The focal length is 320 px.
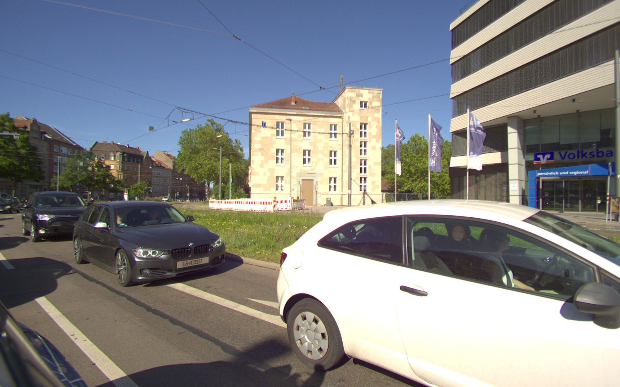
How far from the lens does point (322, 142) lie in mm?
43188

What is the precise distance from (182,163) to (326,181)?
1230 inches

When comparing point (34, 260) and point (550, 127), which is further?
point (550, 127)

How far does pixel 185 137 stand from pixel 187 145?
7970 mm

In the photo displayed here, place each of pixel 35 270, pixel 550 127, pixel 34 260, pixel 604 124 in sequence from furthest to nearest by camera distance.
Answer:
pixel 550 127
pixel 604 124
pixel 34 260
pixel 35 270

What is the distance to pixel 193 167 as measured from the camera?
6025 centimetres

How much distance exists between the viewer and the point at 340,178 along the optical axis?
43484 mm

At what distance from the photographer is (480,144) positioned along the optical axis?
21.4 meters

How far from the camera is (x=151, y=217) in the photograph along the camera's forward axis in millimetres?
7404

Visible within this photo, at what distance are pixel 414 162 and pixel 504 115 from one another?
120ft

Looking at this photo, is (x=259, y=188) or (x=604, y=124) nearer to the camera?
(x=604, y=124)

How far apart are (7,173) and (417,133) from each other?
72.2 meters

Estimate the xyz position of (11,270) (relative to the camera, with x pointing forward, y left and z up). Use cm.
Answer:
(671, 612, -158)

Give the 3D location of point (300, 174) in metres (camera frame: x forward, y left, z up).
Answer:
(42.55, 0.60, 2.26)

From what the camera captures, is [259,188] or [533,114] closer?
[533,114]

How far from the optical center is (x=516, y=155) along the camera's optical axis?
2815cm

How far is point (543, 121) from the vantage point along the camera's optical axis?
28778 mm

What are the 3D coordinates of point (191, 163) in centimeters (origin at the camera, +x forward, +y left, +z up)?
(6092, 2149, 538)

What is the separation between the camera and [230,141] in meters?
68.3

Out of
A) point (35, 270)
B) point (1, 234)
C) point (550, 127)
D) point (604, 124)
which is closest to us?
point (35, 270)

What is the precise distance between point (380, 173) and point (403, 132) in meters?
18.9

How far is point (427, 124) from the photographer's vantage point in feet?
76.1

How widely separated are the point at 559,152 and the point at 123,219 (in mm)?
33250
